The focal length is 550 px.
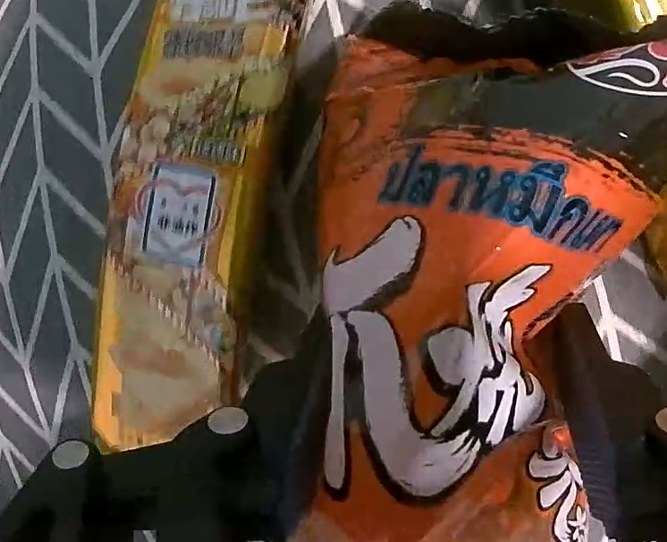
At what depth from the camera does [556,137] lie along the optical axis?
0.069m

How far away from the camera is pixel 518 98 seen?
7.2 centimetres

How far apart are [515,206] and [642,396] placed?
1.56 inches

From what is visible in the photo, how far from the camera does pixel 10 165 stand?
0.553 ft

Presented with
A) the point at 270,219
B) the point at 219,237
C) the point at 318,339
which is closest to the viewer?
the point at 318,339

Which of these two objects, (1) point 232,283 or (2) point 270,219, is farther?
(2) point 270,219

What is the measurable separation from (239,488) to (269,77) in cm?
9.1

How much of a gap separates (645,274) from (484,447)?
0.094 metres

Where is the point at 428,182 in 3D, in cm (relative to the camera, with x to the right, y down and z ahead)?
(1.4, -1.3, 8.0)

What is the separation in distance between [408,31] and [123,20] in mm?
106

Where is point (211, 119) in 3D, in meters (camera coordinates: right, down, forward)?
(-0.030, -0.035, 0.127)

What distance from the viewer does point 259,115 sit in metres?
0.126

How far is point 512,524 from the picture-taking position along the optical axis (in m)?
0.083

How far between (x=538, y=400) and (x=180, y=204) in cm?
9.1

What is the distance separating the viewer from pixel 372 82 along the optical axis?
0.099m

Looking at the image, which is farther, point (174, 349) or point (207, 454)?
point (174, 349)

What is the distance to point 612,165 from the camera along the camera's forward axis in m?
0.067

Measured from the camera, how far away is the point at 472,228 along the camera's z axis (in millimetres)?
77

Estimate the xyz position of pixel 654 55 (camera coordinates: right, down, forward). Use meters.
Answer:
(0.046, -0.030, 0.064)

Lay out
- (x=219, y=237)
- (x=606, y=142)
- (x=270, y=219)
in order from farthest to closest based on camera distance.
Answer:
(x=270, y=219) > (x=219, y=237) > (x=606, y=142)

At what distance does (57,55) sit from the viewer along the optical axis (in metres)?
0.163

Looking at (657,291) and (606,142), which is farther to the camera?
(657,291)

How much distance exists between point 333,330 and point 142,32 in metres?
0.123
